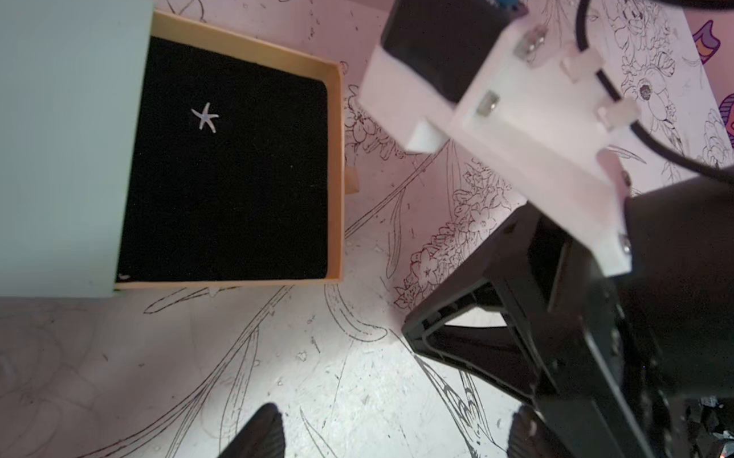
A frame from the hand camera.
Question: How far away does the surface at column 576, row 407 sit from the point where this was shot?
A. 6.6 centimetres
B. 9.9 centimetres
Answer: B.

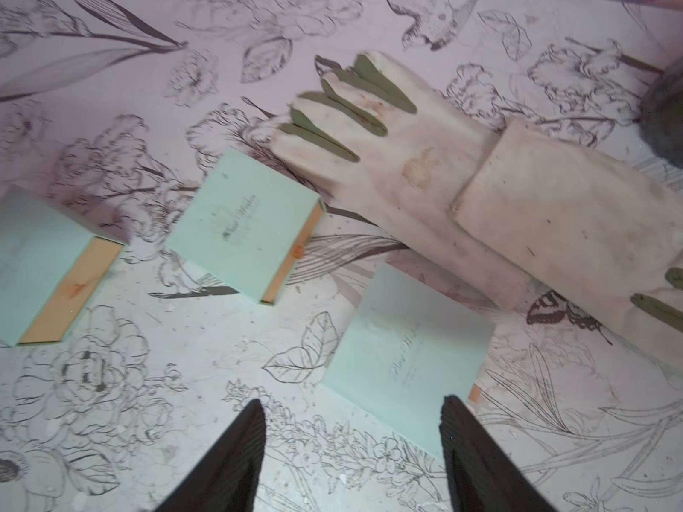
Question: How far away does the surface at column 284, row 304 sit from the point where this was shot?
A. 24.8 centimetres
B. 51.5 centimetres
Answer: A.

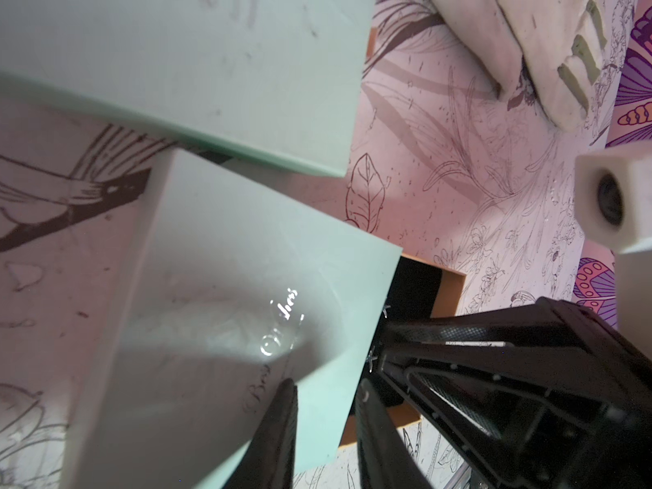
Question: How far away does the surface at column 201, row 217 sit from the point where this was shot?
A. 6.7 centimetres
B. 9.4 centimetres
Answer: A.

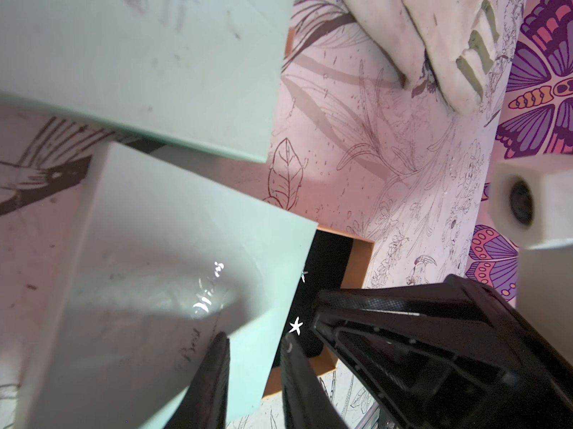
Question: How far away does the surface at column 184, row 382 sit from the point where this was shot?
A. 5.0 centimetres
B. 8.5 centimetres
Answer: B.

